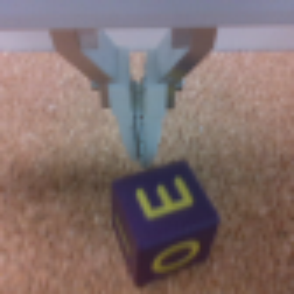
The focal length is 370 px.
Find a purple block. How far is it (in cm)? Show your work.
Pixel: (166, 222)
Endpoints: (145, 172), (182, 263)
Span in the image = √((182 − 145)² + (263 − 172)²) = 98 px
True span ≈ 4.1 cm
Distance = focal length × true span ÷ span in the image = 370 × 4.1 ÷ 98 = 15.5 cm
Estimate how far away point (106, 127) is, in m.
0.227
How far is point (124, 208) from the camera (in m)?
0.146
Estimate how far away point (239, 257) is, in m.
0.173
